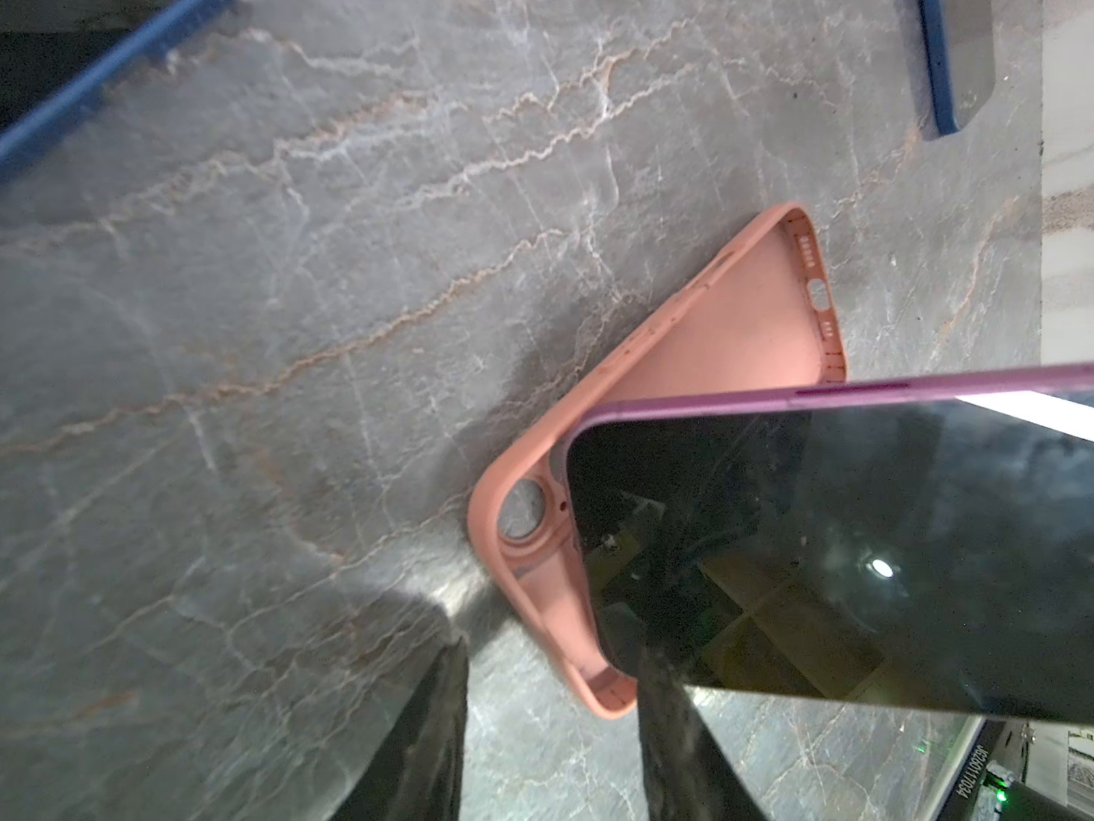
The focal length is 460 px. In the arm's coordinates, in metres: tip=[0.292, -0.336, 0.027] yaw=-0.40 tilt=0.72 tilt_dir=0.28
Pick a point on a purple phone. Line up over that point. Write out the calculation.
Purple phone: at (928, 540)
Where the gripper would land: (506, 631)
Offset right in the image ≈ 0.048 m
Offset up in the image ≈ 0.029 m
Image right, in the arm's axes = (cos(yaw), sin(yaw)) = (cos(-0.40), sin(-0.40)) = (0.921, -0.389)
Image up, in the arm's axes = (-sin(yaw), cos(yaw)) = (0.389, 0.921)
Move = offset right * image right + offset up * image up = 0.048 * (0.921, -0.389) + 0.029 * (0.389, 0.921) = (0.055, 0.008) m
Goal = tip + move = (0.292, -0.336) + (0.055, 0.008) = (0.347, -0.328) m
Length of the move = sqrt(0.055^2 + 0.008^2) = 0.056 m
Already lined up (within 0.02 m)? 0.056 >= 0.02, so no
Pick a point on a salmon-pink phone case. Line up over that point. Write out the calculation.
Salmon-pink phone case: at (745, 332)
Where the gripper would land: (506, 631)
Offset right in the image ≈ 0.086 m
Offset up in the image ≈ 0.070 m
Image right, in the arm's axes = (cos(yaw), sin(yaw)) = (cos(-0.40), sin(-0.40)) = (0.921, -0.389)
Image up, in the arm's axes = (-sin(yaw), cos(yaw)) = (0.389, 0.921)
Move = offset right * image right + offset up * image up = 0.086 * (0.921, -0.389) + 0.070 * (0.389, 0.921) = (0.106, 0.031) m
Goal = tip + move = (0.292, -0.336) + (0.106, 0.031) = (0.398, -0.305) m
Length of the move = sqrt(0.106^2 + 0.031^2) = 0.110 m
Already lined up (within 0.02 m)? 0.110 >= 0.02, so no
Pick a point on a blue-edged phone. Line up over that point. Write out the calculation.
Blue-edged phone: at (955, 72)
Where the gripper would land: (506, 631)
Offset right in the image ≈ 0.246 m
Offset up in the image ≈ 0.199 m
Image right, in the arm's axes = (cos(yaw), sin(yaw)) = (cos(-0.40), sin(-0.40)) = (0.921, -0.389)
Image up, in the arm's axes = (-sin(yaw), cos(yaw)) = (0.389, 0.921)
Move = offset right * image right + offset up * image up = 0.246 * (0.921, -0.389) + 0.199 * (0.389, 0.921) = (0.304, 0.088) m
Goal = tip + move = (0.292, -0.336) + (0.304, 0.088) = (0.596, -0.248) m
Length of the move = sqrt(0.304^2 + 0.088^2) = 0.316 m
Already lined up (within 0.02 m)? 0.316 >= 0.02, so no
